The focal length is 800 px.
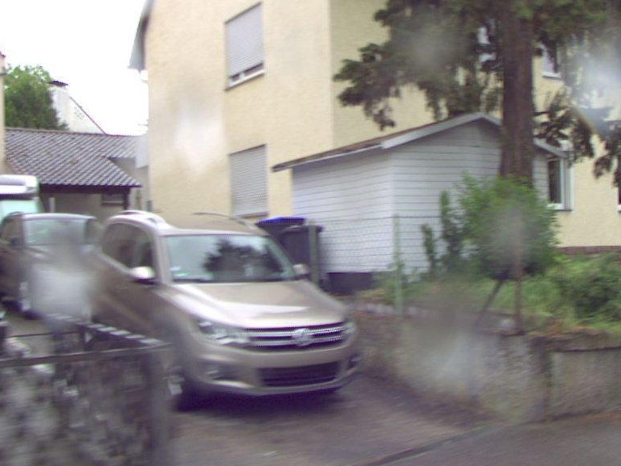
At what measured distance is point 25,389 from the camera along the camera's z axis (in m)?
7.48

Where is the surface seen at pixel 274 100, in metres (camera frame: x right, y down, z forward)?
(-0.74, -2.60, 16.45)

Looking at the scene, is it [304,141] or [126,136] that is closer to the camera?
[304,141]

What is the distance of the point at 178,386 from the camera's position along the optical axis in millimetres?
7143

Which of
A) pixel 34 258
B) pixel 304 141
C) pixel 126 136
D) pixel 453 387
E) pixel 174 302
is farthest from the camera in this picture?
pixel 126 136

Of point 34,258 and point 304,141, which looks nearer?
point 34,258

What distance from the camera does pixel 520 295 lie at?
25.2ft

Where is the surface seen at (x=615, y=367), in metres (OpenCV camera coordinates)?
(2.93, 1.24, 7.77)

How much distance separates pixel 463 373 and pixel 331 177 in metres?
4.43

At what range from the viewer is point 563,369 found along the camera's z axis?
7133 millimetres

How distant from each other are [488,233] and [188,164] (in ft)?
40.3

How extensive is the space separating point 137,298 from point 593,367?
4442 millimetres

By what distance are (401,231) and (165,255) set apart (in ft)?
11.7

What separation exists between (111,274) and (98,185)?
48.8 feet

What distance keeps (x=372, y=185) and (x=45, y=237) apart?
713 cm

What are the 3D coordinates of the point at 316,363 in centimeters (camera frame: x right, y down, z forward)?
(5, 109, 690)

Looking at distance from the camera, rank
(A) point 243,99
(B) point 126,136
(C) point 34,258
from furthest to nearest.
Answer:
(B) point 126,136 > (A) point 243,99 > (C) point 34,258

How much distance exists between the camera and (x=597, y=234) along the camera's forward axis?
19.0 m

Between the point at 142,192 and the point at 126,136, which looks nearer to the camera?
the point at 142,192

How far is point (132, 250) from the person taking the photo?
8416 mm

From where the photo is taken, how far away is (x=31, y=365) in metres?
3.94

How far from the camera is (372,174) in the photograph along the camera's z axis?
1054cm

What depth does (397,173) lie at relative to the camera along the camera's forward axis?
33.7ft
